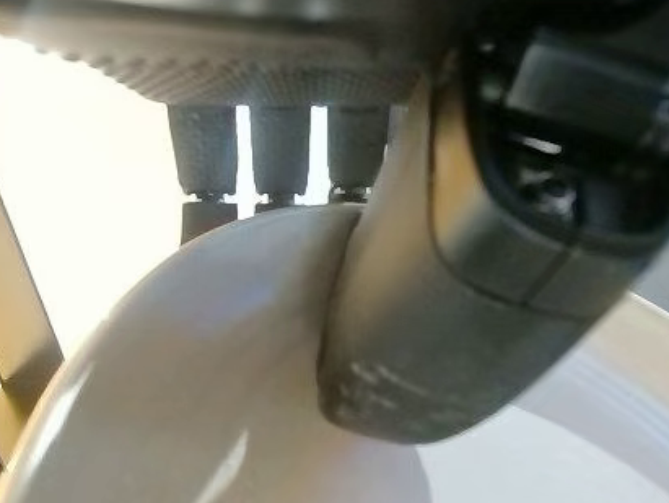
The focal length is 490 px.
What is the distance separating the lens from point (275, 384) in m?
0.103

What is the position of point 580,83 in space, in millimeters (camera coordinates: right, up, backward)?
(26, 18, -52)

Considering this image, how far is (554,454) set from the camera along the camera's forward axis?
13.1 centimetres

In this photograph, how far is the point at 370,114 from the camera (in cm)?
10.4

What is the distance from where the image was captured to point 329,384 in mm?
97

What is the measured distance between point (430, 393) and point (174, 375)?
0.147 ft

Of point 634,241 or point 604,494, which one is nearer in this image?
point 634,241

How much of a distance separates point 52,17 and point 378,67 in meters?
0.038

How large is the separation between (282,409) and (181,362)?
26 mm

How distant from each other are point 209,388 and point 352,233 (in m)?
0.040

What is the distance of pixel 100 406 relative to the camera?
8.0cm

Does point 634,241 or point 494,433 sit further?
point 494,433

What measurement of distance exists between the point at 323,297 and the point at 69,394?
0.046 m

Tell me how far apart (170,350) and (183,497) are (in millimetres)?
28

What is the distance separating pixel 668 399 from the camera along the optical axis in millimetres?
131

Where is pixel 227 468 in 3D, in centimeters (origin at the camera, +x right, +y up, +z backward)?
(-2.1, -4.3, -9.9)

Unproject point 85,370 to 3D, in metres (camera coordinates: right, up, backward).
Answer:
(-0.039, -0.018, -0.078)

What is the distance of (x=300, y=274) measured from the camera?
3.85 inches

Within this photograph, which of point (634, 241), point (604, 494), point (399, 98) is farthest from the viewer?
point (604, 494)

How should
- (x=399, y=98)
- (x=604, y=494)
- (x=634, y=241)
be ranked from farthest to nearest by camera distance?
1. (x=604, y=494)
2. (x=399, y=98)
3. (x=634, y=241)

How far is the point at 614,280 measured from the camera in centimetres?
5.5

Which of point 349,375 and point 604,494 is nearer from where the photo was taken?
point 349,375

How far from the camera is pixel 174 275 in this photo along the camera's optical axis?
3.44 inches
